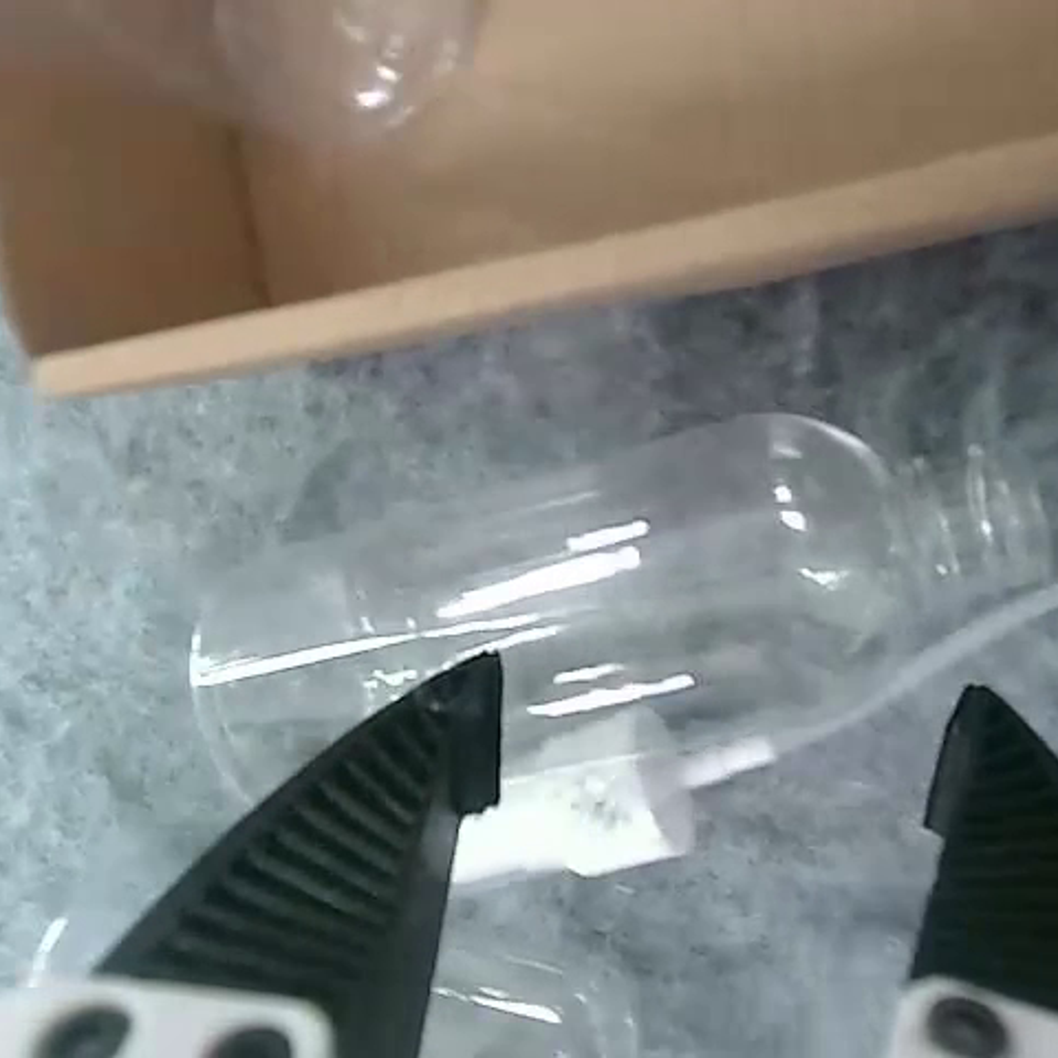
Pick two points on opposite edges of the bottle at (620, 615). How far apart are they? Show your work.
Physical size ≈ 6.2 cm
Opposite edges: (580, 468), (685, 846)
Size in the image = √((685 − 580)² + (846 − 468)²) = 392 px
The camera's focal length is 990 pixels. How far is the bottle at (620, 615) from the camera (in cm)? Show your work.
Depth = focal length × physical size / size in the image = 990 × 6.2 / 392 = 15.7 cm
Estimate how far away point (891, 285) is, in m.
0.14
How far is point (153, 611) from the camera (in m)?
0.18
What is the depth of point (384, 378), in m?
0.17
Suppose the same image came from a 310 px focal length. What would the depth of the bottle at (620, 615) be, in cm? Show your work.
Depth = focal length × physical size / size in the image = 310 × 6.2 / 392 = 4.9 cm
